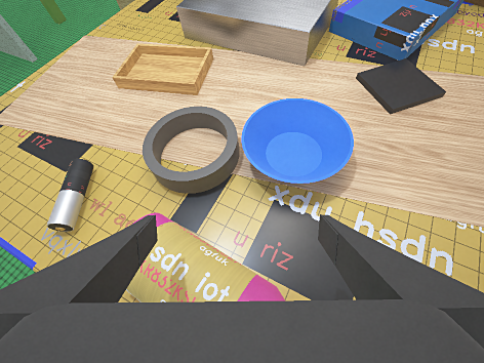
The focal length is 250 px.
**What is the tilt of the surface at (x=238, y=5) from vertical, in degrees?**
90

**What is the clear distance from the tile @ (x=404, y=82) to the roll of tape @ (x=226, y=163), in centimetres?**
17.1

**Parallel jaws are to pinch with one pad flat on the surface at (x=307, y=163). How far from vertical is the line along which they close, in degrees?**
0

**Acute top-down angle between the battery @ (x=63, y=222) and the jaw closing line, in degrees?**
88

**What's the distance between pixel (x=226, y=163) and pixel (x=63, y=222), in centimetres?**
15.3

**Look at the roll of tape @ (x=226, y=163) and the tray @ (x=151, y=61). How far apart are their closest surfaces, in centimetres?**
4.6

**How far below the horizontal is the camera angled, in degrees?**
59

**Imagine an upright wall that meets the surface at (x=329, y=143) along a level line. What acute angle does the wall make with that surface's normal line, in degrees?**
51

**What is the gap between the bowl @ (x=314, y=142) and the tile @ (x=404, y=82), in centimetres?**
7.6

